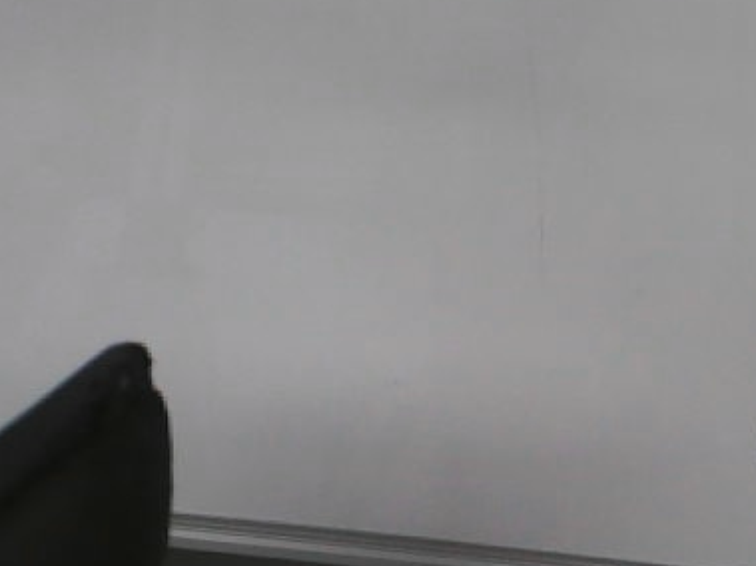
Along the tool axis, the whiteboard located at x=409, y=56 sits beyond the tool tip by 20.6 centimeters.
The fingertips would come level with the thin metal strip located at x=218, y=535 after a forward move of 22.5 centimeters.
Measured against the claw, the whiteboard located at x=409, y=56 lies left.
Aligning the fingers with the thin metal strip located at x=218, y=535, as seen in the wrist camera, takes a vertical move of 22.4 centimeters down.
